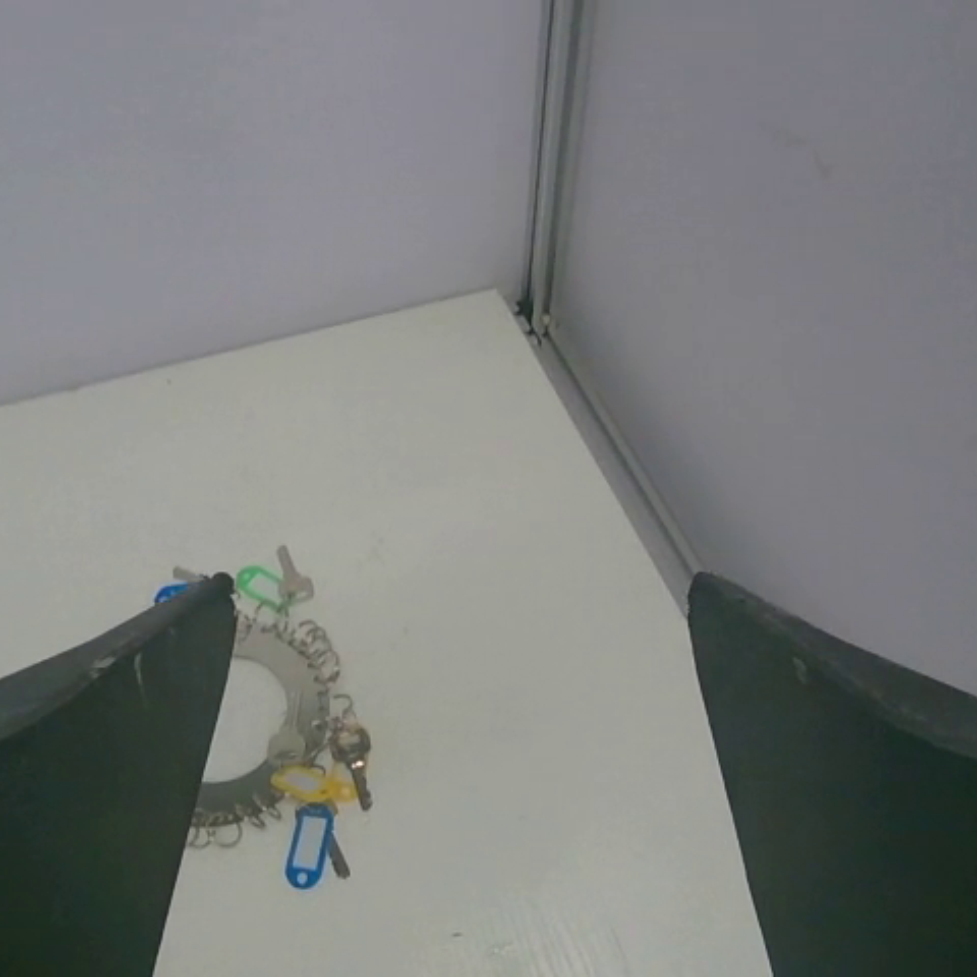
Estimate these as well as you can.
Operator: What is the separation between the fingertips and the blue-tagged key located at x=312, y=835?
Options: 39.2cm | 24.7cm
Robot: 39.2cm
